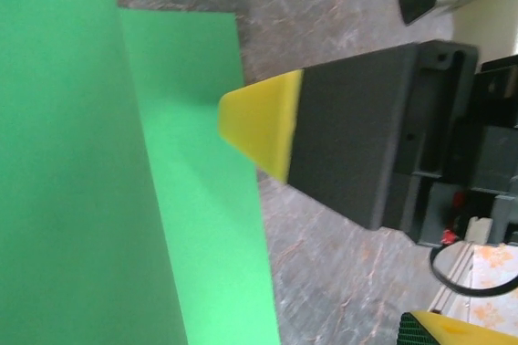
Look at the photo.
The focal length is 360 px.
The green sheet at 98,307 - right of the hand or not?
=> no
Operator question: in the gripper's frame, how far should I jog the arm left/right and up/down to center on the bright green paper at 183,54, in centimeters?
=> 4 centimeters left / 6 centimeters up
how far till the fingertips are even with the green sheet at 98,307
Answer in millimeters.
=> ~24 millimeters
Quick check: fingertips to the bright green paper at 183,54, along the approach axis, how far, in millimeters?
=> ~78 millimeters
